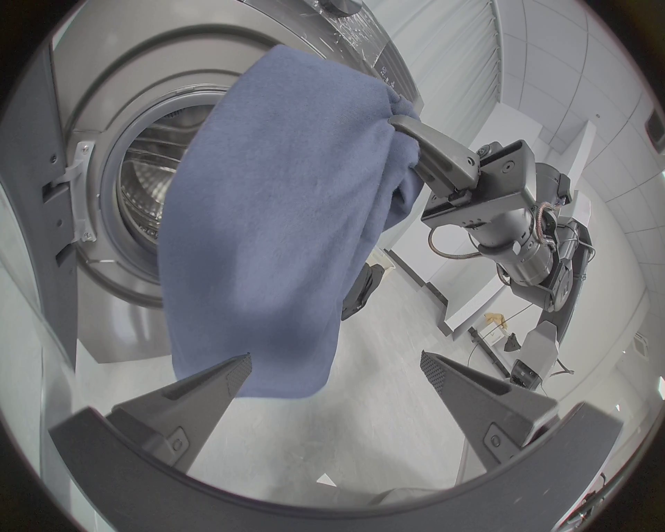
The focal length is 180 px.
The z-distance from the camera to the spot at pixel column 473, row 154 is 10 centimeters.
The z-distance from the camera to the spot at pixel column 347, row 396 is 60 centimeters.
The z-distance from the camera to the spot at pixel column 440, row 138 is 10 centimeters.
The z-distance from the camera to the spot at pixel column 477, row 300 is 130 centimeters.
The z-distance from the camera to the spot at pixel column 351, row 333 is 89 centimeters.
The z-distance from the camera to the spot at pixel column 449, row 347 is 140 centimeters.
